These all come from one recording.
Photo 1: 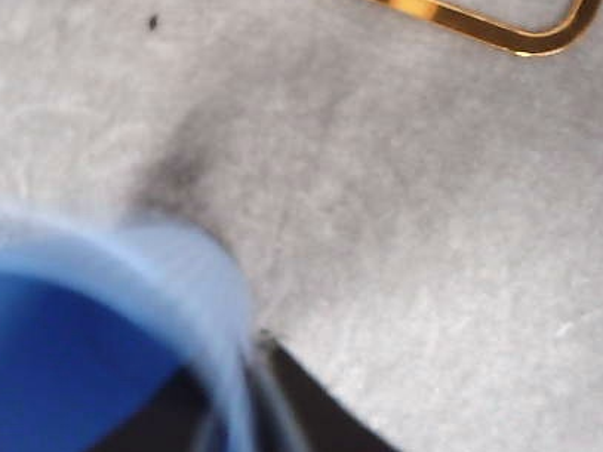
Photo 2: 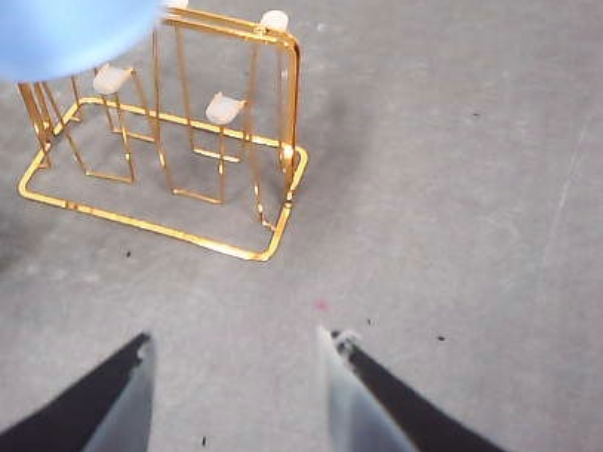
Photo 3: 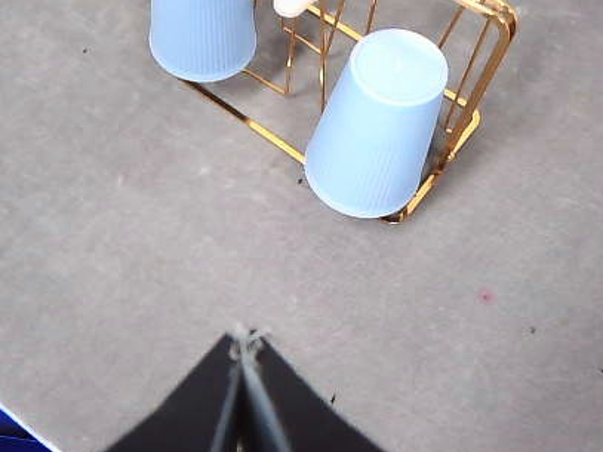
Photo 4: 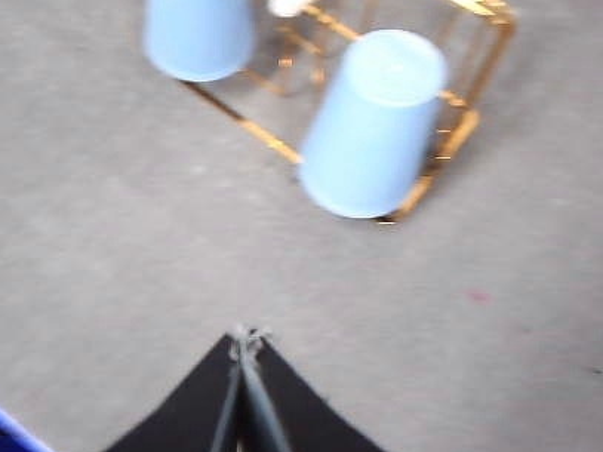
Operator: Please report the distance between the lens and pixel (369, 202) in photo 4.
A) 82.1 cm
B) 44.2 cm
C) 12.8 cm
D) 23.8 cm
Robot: B
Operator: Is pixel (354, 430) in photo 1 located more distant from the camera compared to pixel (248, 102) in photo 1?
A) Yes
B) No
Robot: B
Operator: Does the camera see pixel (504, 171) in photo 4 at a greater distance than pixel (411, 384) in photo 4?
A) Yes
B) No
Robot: A
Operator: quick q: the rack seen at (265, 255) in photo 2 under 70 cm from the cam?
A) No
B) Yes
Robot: B
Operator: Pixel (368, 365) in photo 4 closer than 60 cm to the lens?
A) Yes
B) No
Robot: A
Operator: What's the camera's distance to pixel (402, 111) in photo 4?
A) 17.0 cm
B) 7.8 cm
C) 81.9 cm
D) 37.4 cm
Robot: D
